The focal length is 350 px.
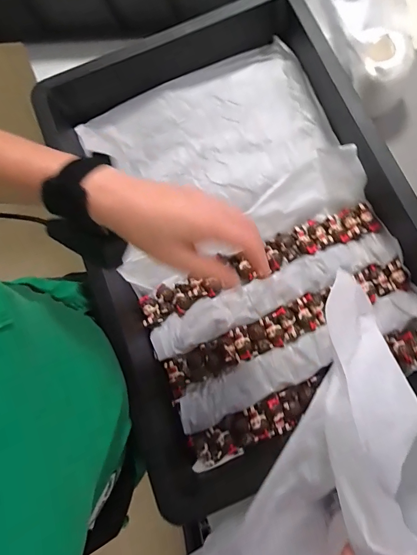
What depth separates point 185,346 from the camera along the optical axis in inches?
19.04

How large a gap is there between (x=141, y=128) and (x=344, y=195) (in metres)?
0.337

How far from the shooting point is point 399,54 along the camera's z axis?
43.8 cm

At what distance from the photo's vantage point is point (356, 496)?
0.310 metres

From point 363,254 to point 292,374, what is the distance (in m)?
0.192

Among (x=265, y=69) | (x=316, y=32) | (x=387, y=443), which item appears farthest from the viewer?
(x=265, y=69)

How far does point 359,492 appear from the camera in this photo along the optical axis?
0.311m

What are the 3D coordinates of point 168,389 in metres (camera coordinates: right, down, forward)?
(-0.051, 0.150, 0.491)

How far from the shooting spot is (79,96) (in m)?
0.526

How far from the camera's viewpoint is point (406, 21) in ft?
1.676

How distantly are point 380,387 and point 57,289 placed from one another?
42.1 cm

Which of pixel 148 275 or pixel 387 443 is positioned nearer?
pixel 387 443

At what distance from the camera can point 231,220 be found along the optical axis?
0.292 metres

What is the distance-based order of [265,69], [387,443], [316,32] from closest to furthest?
[387,443], [316,32], [265,69]

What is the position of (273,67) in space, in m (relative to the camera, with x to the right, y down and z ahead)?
(0.105, -0.339, 0.531)

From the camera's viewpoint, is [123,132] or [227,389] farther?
[123,132]

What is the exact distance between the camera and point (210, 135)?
1.740ft

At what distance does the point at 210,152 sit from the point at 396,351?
387 millimetres

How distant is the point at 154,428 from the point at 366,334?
0.962 ft

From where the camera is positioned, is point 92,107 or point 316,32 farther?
point 92,107

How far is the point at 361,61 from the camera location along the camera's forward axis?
16.64 inches

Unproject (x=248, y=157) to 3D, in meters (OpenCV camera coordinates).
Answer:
(0.062, -0.184, 0.515)

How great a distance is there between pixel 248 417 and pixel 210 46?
1.759 feet
